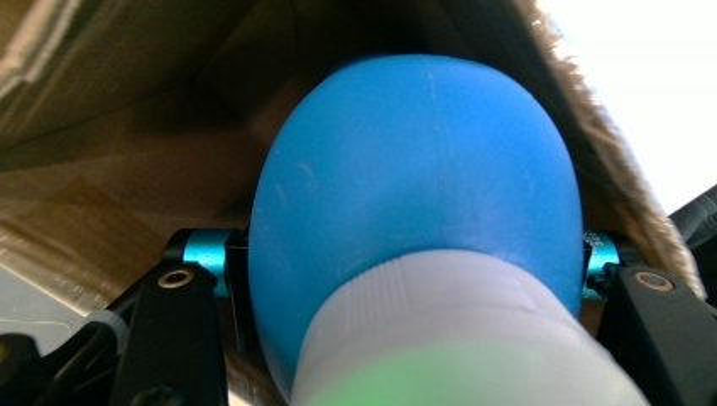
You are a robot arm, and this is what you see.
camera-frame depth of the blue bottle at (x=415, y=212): 68 mm
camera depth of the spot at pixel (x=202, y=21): 129 mm
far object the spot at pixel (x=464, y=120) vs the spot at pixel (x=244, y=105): The spot at pixel (x=244, y=105)
